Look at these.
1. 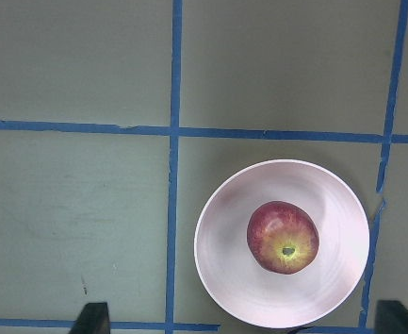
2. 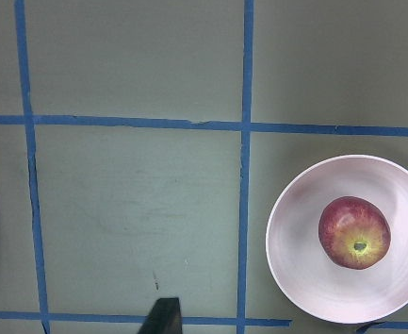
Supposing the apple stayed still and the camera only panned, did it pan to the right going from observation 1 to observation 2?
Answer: no
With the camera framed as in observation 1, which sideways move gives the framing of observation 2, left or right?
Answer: left
